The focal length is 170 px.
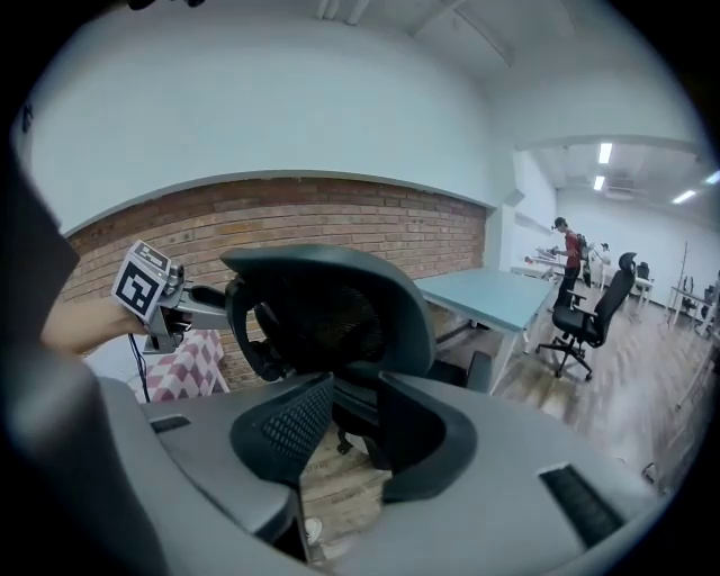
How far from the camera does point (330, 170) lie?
27.38 inches

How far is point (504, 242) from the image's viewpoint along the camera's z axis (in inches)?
55.25

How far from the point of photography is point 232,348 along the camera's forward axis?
2.621ft

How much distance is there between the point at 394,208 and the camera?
1033 mm

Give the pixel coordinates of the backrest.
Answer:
[336,303]

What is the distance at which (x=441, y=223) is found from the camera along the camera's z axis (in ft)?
4.05

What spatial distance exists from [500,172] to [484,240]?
72.6 centimetres

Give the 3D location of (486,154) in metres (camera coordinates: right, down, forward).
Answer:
(1.225, -1.267, 1.137)

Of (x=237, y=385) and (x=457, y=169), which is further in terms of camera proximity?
(x=457, y=169)

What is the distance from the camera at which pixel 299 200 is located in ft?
2.59

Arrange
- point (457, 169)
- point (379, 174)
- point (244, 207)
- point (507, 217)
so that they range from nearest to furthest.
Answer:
point (244, 207), point (379, 174), point (457, 169), point (507, 217)

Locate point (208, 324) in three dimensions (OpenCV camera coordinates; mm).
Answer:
(-214, 54, 193)

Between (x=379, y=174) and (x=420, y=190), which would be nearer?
(x=379, y=174)

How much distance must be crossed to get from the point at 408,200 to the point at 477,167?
827 millimetres

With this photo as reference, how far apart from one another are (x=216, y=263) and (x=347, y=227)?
71.5cm

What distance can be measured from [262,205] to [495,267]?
2.07m

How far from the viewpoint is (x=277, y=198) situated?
2.427ft

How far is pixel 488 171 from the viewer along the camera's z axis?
119.1 cm
